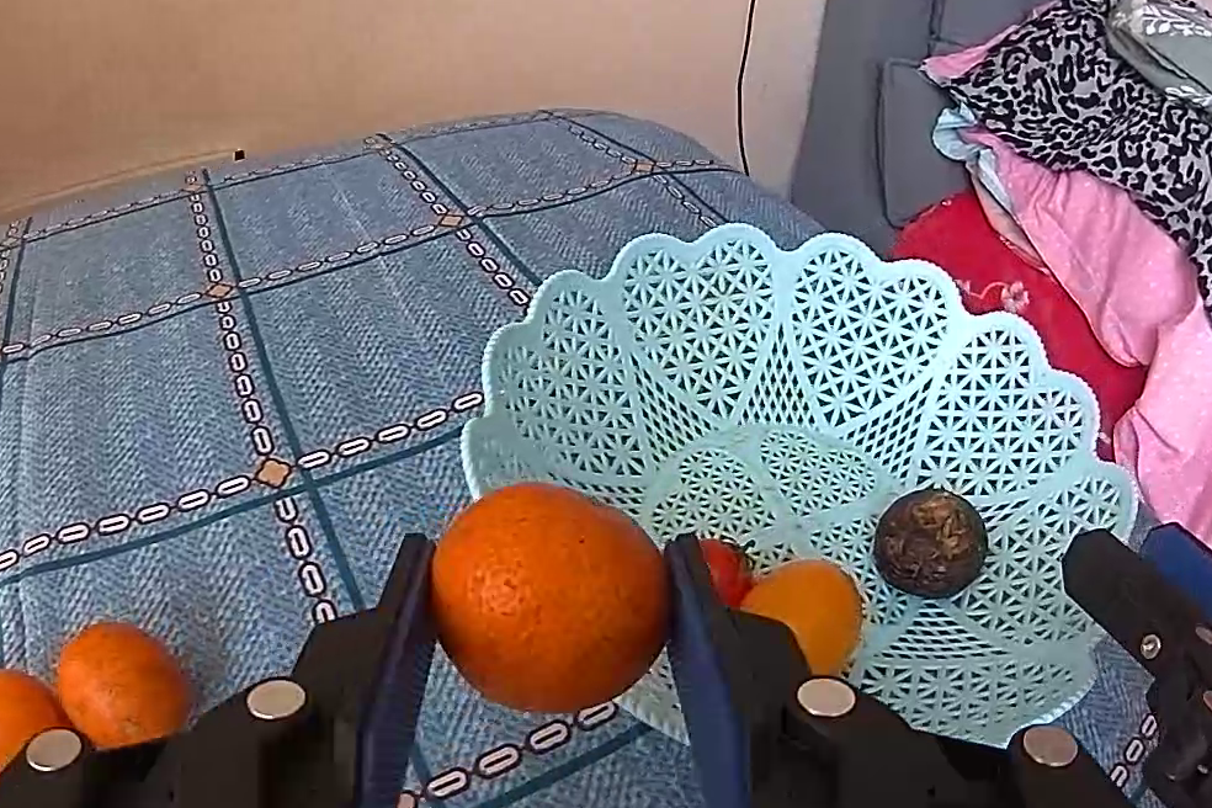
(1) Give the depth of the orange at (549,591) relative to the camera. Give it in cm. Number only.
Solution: 10.1
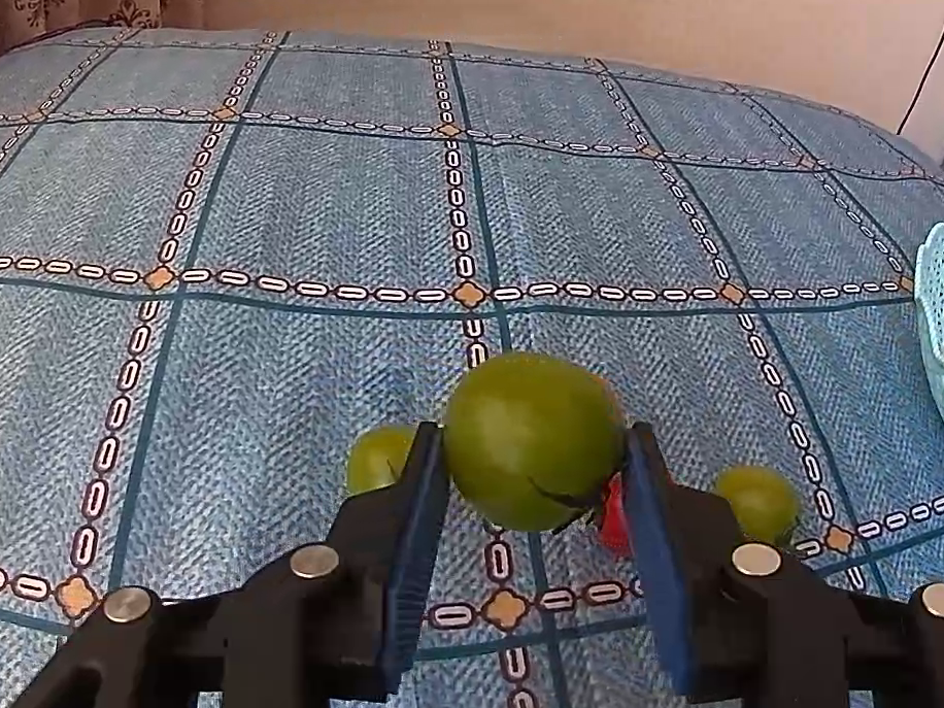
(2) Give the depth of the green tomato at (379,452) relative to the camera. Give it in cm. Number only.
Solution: 17.4
